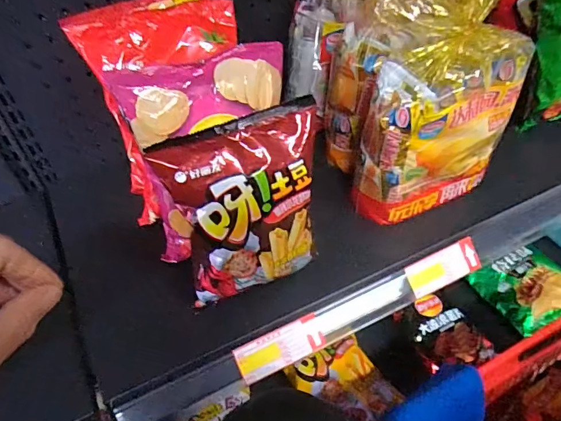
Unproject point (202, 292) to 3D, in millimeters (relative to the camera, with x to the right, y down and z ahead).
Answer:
(-77, 81, 433)

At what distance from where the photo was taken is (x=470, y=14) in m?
0.418

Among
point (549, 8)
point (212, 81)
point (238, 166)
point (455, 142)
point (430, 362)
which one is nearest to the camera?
point (238, 166)

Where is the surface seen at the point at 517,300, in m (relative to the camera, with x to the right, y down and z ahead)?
(0.402, 0.155, 0.774)

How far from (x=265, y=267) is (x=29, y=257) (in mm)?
231

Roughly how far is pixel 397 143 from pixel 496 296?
1.570ft

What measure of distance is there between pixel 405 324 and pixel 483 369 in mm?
158

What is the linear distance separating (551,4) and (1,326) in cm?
62.8

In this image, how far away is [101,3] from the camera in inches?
19.84

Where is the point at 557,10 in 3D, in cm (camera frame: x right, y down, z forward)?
(31.5, -22.7, 54.0)

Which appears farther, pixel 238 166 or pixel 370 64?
pixel 370 64

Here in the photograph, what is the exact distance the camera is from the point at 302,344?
444mm

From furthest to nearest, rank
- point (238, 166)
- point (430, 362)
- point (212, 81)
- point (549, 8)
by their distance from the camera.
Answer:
point (430, 362) → point (549, 8) → point (212, 81) → point (238, 166)

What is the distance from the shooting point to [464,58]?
43.3 cm

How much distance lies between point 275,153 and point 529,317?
0.599m

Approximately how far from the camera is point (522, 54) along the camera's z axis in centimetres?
44.3

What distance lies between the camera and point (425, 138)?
44.3 cm

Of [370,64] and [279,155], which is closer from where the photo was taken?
[279,155]

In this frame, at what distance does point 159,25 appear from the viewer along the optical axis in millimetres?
474

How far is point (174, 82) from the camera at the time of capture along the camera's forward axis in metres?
0.402

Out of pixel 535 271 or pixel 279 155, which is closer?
pixel 279 155

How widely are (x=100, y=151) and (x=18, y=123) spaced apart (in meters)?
0.104

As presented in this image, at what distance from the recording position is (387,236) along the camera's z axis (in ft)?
2.547
